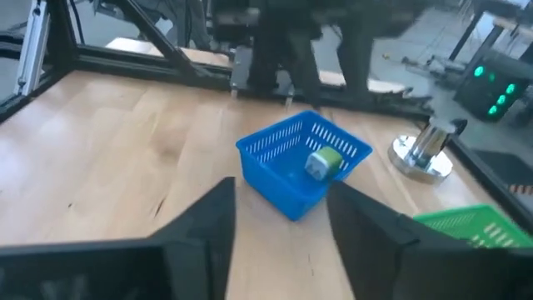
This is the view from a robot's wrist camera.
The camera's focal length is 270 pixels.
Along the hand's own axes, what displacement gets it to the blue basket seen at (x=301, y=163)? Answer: The gripper should go 4.0 cm right, 10.7 cm down and 27.1 cm forward.
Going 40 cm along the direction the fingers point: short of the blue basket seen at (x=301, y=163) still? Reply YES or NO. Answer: NO
